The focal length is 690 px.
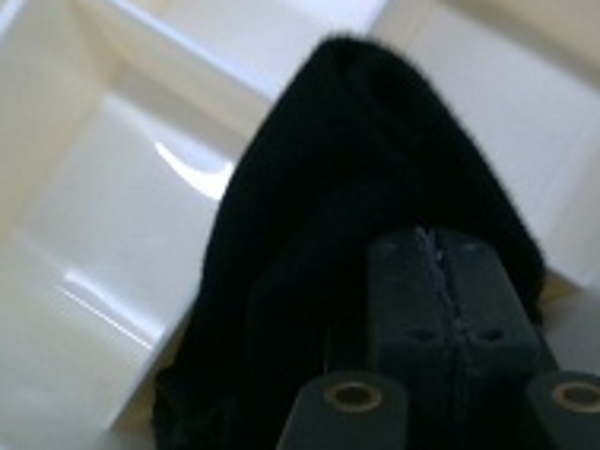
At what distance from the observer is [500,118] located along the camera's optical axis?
0.553ft

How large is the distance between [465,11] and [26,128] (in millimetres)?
107

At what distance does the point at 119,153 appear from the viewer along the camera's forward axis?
174mm

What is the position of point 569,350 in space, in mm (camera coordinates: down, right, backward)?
(20, 42, -104)

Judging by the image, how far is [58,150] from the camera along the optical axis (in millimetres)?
171

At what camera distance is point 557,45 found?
0.551 ft

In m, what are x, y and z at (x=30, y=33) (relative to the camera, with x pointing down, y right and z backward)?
(-0.036, -0.051, -0.136)

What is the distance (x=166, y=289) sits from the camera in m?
0.17

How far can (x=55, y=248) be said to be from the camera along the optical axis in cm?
17.1

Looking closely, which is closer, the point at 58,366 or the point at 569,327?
the point at 569,327

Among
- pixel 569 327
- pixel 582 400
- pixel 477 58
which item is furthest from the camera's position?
pixel 477 58

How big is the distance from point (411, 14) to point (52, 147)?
8.9 cm

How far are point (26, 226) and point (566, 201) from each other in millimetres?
130

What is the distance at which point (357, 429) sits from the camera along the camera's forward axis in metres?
0.06

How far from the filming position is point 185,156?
0.17 meters

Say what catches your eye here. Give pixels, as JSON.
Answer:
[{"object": "black cloth", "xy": [360, 194]}]

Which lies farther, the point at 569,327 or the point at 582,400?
the point at 569,327

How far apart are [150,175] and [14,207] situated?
32 millimetres
